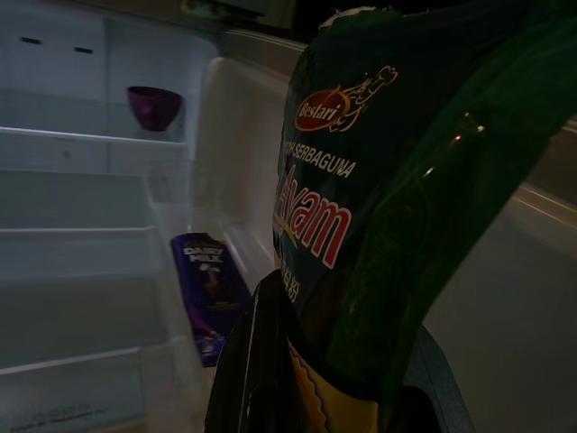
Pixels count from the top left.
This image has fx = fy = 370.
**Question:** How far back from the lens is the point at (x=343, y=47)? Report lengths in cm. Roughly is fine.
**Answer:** Roughly 8 cm.

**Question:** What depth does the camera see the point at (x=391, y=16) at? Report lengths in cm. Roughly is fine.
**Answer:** Roughly 8 cm.

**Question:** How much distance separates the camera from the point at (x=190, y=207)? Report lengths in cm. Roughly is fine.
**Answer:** Roughly 36 cm.

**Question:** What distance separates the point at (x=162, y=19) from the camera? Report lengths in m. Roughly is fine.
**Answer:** Roughly 0.32 m.

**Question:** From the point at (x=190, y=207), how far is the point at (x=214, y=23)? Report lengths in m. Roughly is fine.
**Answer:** Roughly 0.17 m.

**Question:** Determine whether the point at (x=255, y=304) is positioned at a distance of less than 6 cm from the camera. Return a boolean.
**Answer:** False

